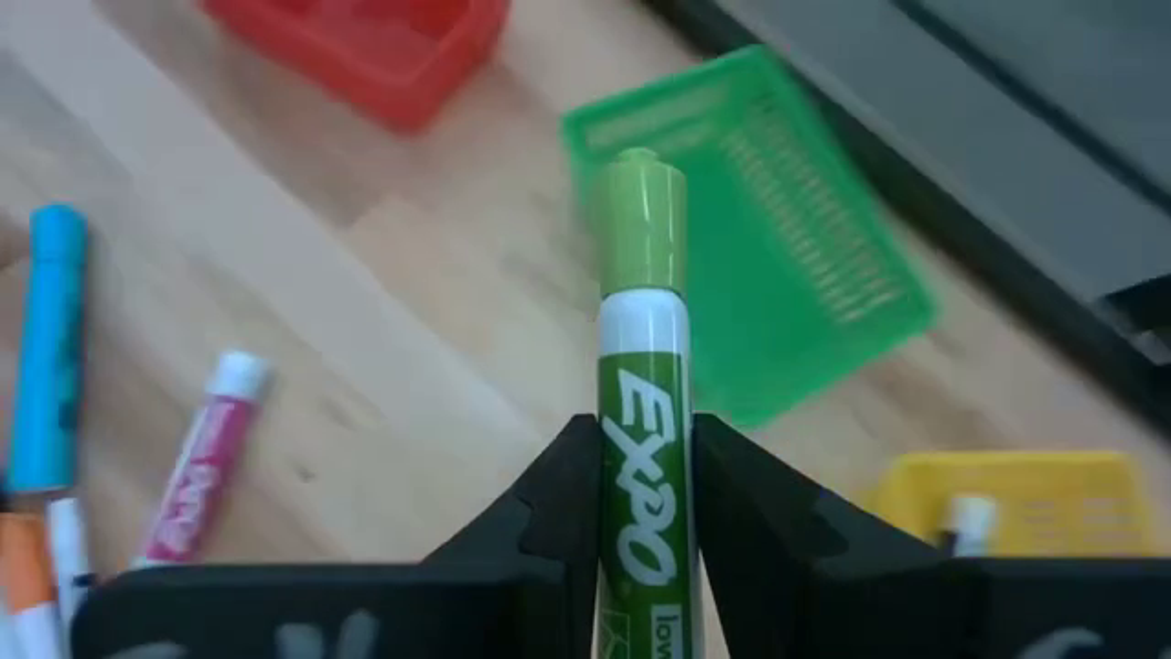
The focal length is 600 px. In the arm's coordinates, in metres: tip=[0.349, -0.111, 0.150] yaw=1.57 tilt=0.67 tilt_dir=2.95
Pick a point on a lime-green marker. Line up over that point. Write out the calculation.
Lime-green marker: at (643, 440)
Spot straight below the gripper: (644, 433)
Error right in the picture ≈ -0.004 m
Error up in the picture ≈ -0.003 m
Picture right, in the arm's axes = (cos(yaw), sin(yaw)) = (cos(1.57), sin(1.57)) = (0.001, 1.000)
Picture up, in the arm's axes = (-sin(yaw), cos(yaw)) = (-1.000, 0.001)
Move = error right × picture right + error up × picture up = -0.004 × (0.001, 1.000) + (-0.003) × (-1.000, 0.001) = (0.003, -0.004) m
New position = tip + move = (0.349, -0.111) + (0.003, -0.004) = (0.352, -0.115) m
Distance to move = √(0.003² + (-0.004)²) = 0.005 m
Lined up to begin with (within 0.02 m)? 0.005 < 0.02, so yes
